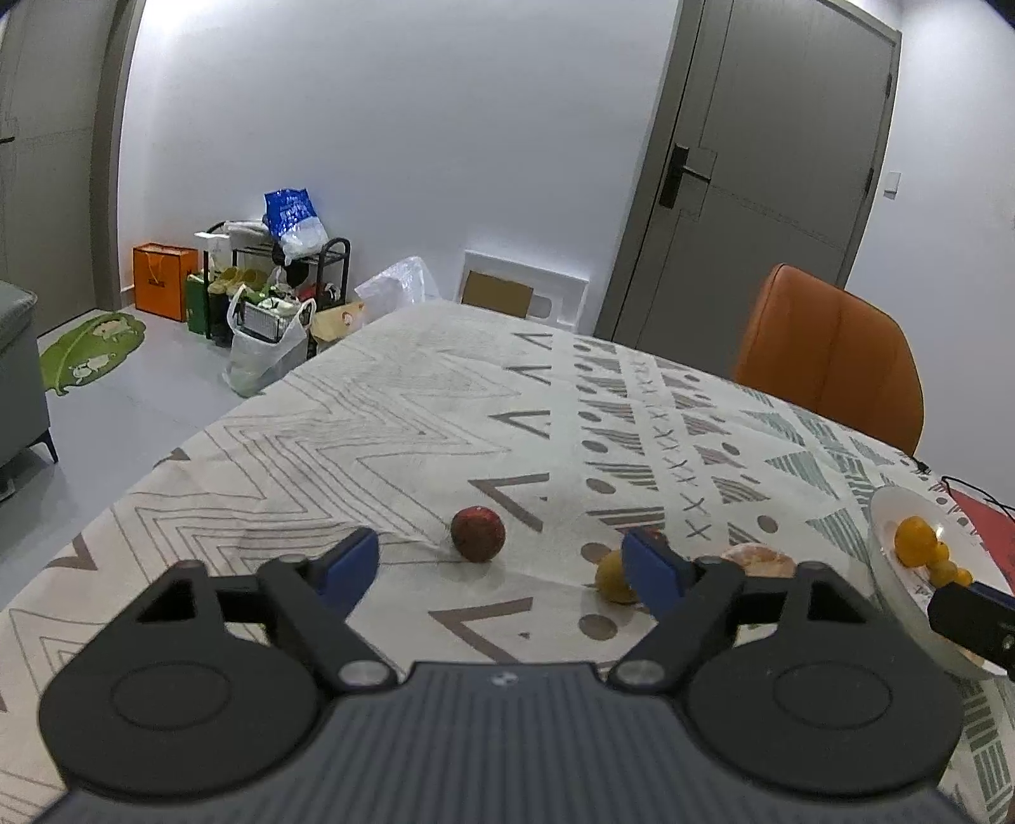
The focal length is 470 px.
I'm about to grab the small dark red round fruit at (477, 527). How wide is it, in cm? 2.5 centimetres
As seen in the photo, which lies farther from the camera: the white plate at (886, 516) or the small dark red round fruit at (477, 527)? the white plate
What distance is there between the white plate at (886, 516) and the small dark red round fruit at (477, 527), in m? 0.324 metres
